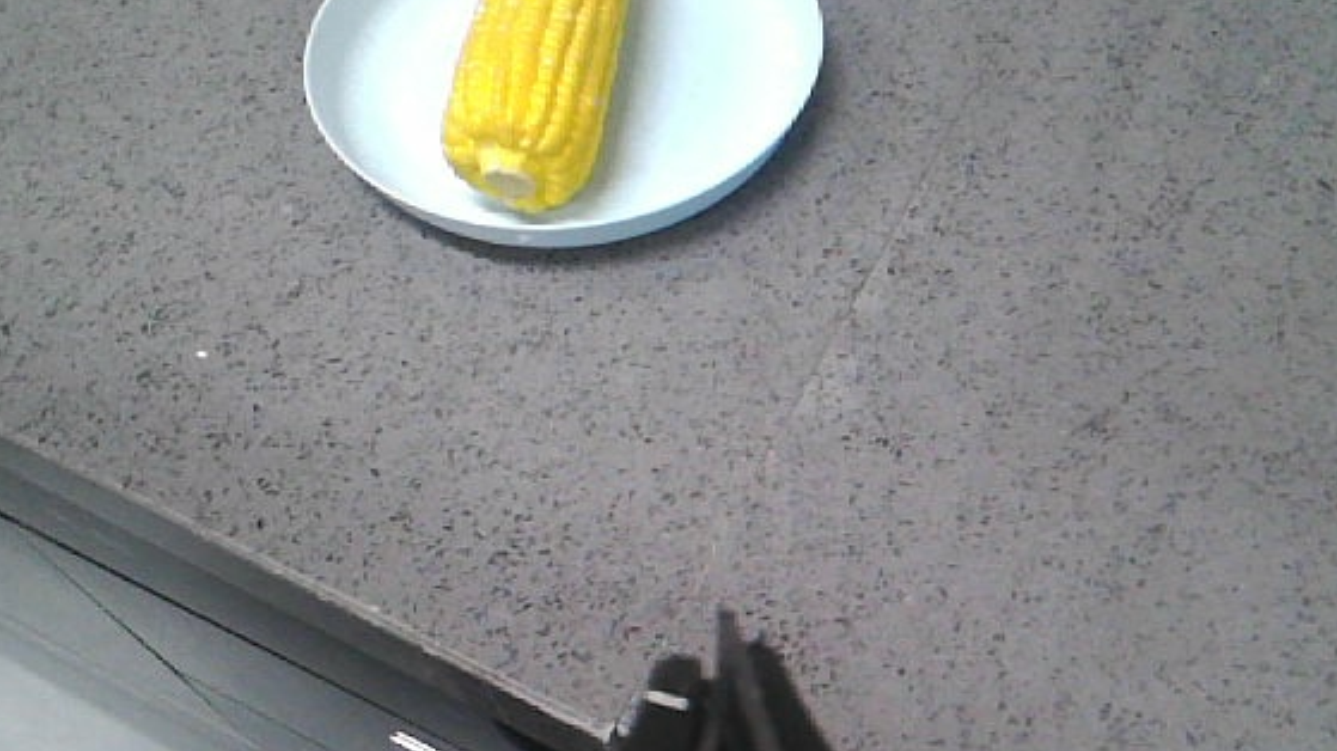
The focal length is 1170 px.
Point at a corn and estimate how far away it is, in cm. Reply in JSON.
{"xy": [524, 120], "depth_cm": 36.7}
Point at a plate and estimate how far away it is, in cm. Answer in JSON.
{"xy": [725, 32], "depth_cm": 44.5}
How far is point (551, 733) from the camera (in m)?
0.324
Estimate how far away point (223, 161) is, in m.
0.419
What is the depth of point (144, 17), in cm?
46.2
